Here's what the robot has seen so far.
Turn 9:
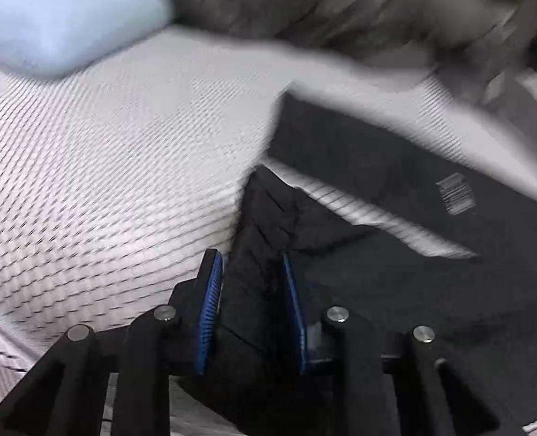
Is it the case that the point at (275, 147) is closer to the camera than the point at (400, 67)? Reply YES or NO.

YES

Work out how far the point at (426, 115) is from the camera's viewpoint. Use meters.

Its depth is about 0.551 meters.

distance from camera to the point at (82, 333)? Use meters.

I'd say 0.068 meters.

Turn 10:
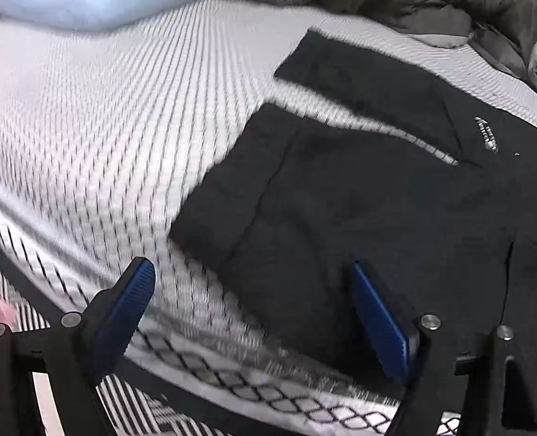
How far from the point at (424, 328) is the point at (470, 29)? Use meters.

It comes to 0.853 meters.

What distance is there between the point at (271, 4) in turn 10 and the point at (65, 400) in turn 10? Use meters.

Roughly 0.663 meters.

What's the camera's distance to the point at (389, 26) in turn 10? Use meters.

The point at (389, 26) in turn 10 sits about 0.530 meters away.

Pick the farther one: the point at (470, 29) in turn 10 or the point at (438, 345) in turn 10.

The more distant is the point at (470, 29) in turn 10.

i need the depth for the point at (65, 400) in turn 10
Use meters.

I'd estimate 0.044 meters.

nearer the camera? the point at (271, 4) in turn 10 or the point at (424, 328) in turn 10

The nearer one is the point at (424, 328) in turn 10.

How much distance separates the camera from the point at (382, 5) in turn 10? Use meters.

Maybe 0.484 meters.

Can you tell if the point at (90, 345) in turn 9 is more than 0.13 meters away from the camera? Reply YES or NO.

NO

